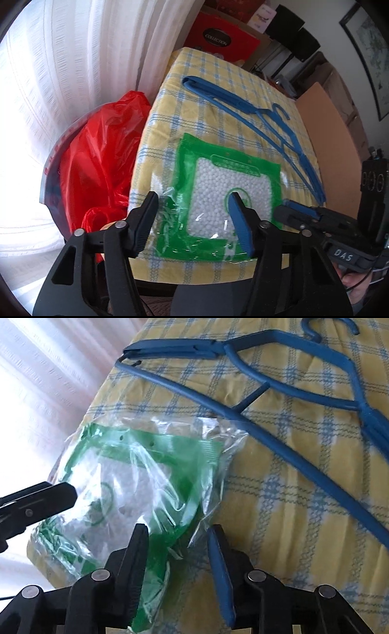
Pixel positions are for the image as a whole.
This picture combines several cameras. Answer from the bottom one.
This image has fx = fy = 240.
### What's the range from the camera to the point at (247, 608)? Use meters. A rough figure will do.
0.07 meters

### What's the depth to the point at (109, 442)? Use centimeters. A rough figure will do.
18 centimeters

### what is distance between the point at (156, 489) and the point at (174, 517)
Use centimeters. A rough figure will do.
2 centimeters

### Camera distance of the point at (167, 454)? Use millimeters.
150 millimeters

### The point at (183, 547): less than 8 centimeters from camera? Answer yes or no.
no

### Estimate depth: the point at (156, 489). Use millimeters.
143 millimeters

